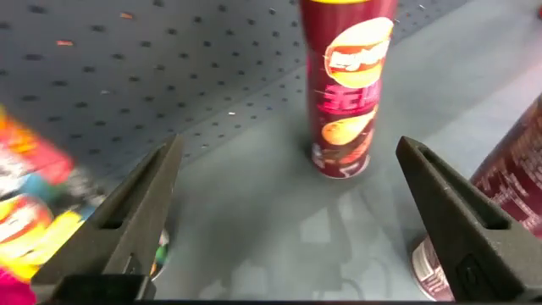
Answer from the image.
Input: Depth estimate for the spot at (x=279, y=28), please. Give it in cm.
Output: 32.5
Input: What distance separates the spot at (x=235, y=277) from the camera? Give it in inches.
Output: 10.7
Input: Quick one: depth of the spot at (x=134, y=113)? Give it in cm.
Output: 29.6
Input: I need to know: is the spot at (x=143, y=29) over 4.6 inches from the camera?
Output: Yes
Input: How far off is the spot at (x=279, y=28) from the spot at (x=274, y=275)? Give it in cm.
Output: 27.3
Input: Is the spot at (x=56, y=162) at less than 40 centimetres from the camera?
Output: Yes
